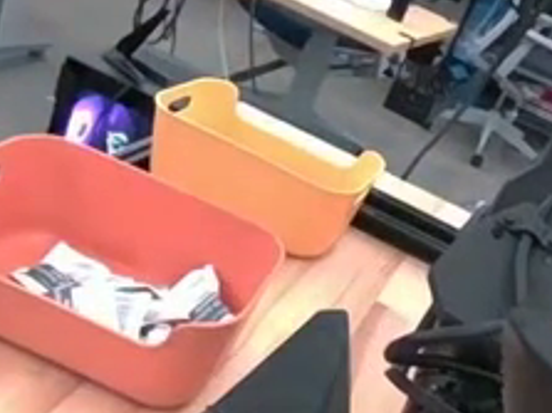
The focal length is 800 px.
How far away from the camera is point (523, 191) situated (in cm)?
43.2

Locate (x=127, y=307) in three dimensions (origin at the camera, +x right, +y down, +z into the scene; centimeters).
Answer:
(-9.4, 6.6, 52.8)

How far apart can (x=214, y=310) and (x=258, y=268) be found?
1.66 inches

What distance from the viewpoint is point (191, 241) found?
58.5 cm

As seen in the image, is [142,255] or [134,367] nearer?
[134,367]

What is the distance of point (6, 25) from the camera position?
324.9 centimetres

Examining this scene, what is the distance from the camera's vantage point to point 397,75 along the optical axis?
2.21m

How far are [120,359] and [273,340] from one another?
14.9cm

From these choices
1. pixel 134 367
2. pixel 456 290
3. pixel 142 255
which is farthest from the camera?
pixel 142 255

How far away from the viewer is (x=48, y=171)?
587 mm

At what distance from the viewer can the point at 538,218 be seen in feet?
1.21

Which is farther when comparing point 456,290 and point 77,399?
point 77,399

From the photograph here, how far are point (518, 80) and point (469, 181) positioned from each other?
0.81m

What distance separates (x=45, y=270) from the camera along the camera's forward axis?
0.56 meters

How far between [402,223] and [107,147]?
0.80 meters

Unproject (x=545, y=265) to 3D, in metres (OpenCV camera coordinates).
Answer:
(0.124, 0.027, 0.357)

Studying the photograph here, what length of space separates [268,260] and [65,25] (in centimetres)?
315.1

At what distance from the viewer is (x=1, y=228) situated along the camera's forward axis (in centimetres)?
57.2

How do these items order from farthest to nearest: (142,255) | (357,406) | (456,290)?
(142,255) → (357,406) → (456,290)

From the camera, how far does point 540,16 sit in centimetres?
402.6

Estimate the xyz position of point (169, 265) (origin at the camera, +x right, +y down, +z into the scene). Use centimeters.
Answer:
(-7.5, 4.3, 59.3)

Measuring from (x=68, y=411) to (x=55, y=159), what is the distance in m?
0.19

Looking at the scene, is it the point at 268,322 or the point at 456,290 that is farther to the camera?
the point at 268,322
